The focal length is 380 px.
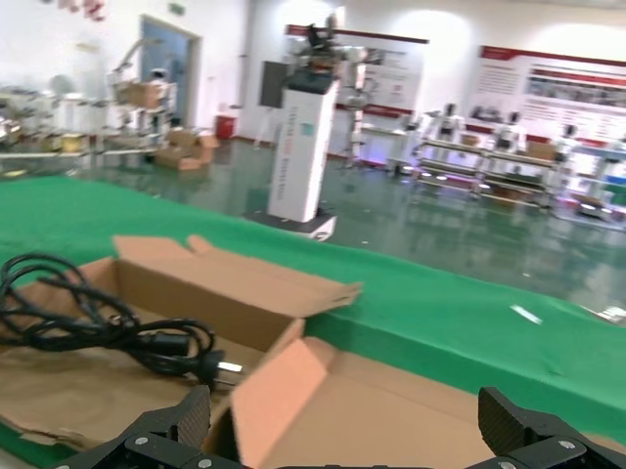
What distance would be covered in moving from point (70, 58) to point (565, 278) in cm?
561.6

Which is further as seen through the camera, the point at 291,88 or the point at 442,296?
the point at 291,88

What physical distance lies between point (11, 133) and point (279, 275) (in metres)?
4.775

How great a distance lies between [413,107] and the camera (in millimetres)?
5975

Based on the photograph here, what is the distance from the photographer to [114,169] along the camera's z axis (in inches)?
170.50

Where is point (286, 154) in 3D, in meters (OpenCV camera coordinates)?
(-0.187, -0.529, 2.475)

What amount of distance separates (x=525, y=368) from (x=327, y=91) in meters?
2.156

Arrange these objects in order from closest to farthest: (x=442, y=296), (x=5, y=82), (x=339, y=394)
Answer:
(x=339, y=394)
(x=442, y=296)
(x=5, y=82)

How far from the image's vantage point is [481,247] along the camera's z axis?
3707mm

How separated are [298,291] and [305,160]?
2021 mm

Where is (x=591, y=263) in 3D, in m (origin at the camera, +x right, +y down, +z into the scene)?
(2.753, 0.265, 3.779)

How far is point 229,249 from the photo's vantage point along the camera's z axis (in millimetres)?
669

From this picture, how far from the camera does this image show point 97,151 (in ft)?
15.065

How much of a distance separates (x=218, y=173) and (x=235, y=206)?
1298 mm

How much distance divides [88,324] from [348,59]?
2.456 meters

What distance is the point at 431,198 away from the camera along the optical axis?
5.287m

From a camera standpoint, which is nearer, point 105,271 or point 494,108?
point 105,271

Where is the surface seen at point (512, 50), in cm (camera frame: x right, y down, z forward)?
(288.0, -273.3, 554.6)

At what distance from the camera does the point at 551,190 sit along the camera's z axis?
221.90 inches

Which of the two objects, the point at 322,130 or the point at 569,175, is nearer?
the point at 322,130

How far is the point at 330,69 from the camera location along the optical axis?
7.994 feet

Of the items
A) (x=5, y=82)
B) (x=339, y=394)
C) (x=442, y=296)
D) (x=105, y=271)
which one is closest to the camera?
(x=339, y=394)

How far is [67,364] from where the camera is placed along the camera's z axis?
0.341m
